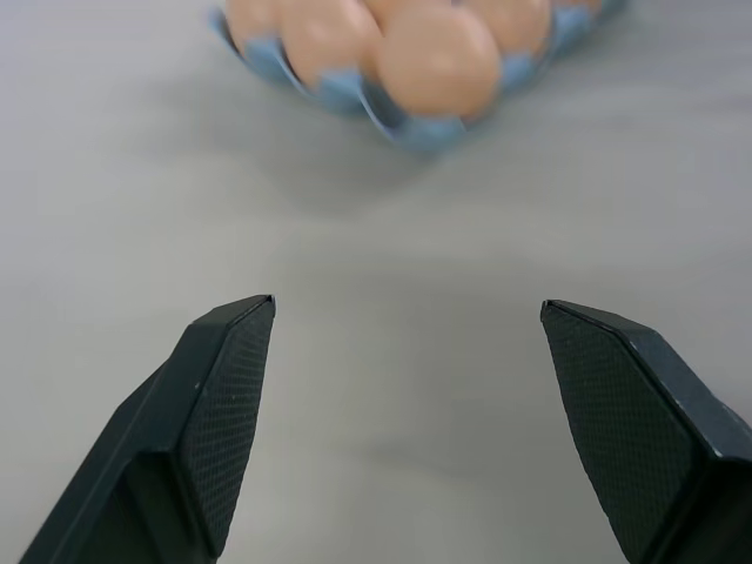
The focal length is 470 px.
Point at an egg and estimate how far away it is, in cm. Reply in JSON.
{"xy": [437, 58], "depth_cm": 17.7}
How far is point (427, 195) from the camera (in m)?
0.179
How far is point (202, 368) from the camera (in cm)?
6.6
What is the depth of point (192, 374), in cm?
6.6
